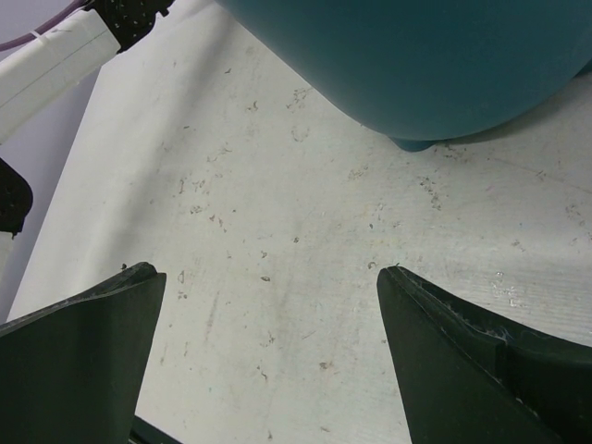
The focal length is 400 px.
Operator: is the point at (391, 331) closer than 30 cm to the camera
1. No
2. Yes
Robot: 2.
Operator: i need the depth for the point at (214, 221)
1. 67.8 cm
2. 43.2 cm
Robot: 2.
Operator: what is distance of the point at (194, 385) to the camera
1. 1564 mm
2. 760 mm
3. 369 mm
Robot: 3.
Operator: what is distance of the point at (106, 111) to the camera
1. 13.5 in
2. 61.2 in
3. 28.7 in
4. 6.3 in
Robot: 3.
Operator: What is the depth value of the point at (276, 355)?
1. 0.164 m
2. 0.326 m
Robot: 2.
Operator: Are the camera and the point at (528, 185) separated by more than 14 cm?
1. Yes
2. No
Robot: 1.
